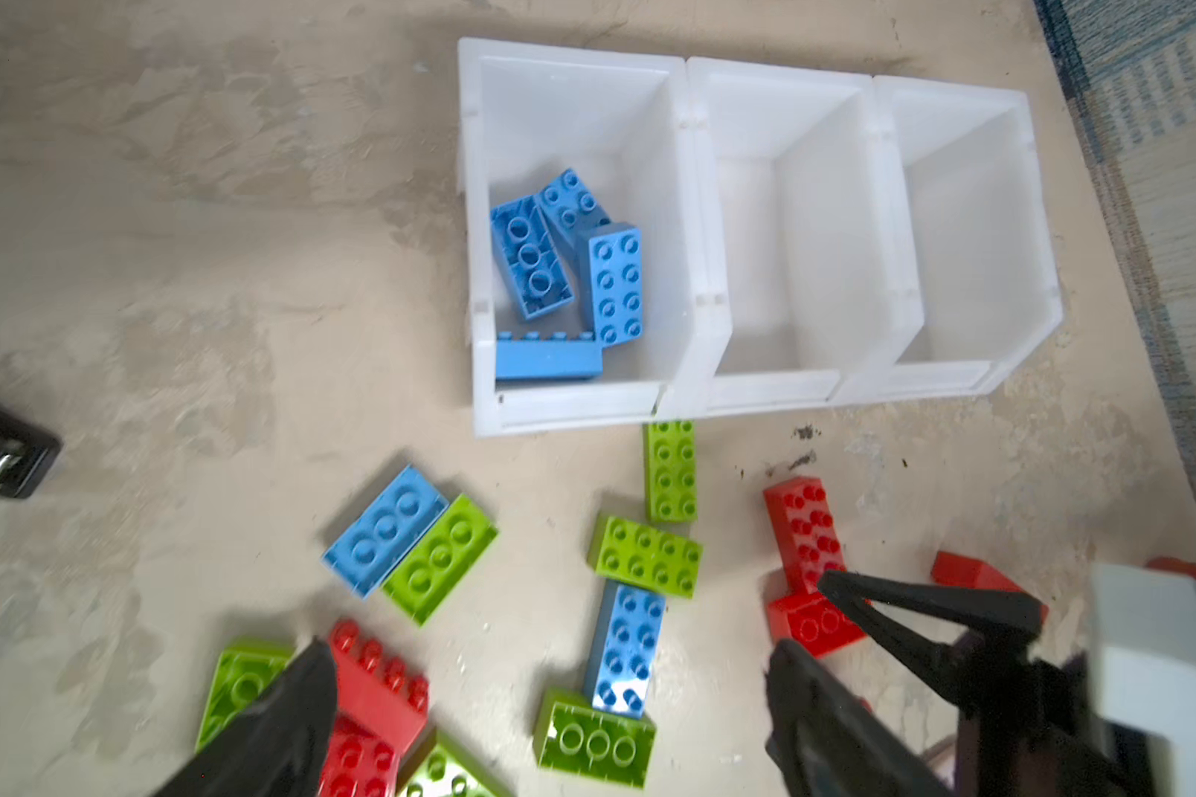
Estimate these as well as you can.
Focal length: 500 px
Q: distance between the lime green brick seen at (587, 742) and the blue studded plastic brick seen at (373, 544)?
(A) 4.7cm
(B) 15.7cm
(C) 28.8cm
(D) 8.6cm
(B) 15.7cm
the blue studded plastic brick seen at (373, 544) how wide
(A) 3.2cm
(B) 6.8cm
(A) 3.2cm
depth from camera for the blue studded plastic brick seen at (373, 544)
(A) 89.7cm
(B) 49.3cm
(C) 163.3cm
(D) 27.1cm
(D) 27.1cm
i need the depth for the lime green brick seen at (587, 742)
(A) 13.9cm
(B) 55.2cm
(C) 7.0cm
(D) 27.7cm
(D) 27.7cm
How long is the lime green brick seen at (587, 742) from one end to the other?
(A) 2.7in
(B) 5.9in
(A) 2.7in
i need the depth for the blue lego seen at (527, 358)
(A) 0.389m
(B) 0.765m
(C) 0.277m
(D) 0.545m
(C) 0.277m
